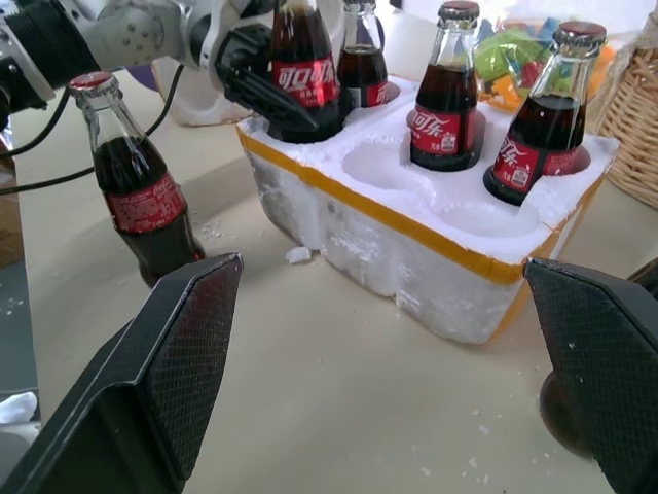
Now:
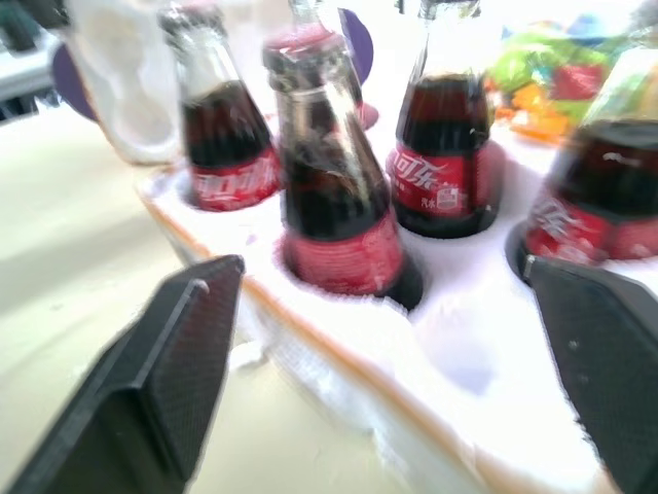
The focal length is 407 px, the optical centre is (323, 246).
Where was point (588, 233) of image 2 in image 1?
[530, 161]
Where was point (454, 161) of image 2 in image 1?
[454, 118]
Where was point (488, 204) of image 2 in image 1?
[473, 151]
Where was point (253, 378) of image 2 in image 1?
[307, 265]
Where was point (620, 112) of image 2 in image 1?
[548, 90]
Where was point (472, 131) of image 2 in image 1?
[466, 99]
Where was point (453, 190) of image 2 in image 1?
[452, 138]
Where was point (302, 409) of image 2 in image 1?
[344, 282]
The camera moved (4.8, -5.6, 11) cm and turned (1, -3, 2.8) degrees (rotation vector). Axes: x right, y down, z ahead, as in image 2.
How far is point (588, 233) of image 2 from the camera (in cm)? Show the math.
Same point in image 1: (530, 161)
Lens distortion: small
Without the rotation = (530, 161) rotated by (-1, 3, -2.8) degrees = (552, 155)
Shift in y = 155 - 233 = -78 px
Pixels from centre = 155 - 246 = -91 px
Depth = (focal length × move down - pixels from centre × move ahead) / shift = (407 × (-5.6) - (-91) × 11) / (-78) = (-2279.2 - (-1001)) / (-78) = -1278.2 / (-78) = 16.4 cm
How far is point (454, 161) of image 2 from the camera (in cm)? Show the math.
Same point in image 1: (454, 118)
Lens distortion: small
Without the rotation = (454, 118) rotated by (-1, 3, -2.8) degrees = (471, 117)
Shift in y = 117 - 161 = -44 px
Pixels from centre = 117 - 246 = -129 px
Depth = (focal length × move down - pixels from centre × move ahead) / shift = (407 × (-5.6) - (-129) × 11) / (-44) = (-2279.2 - (-1419)) / (-44) = -860.2 / (-44) = 19.6 cm
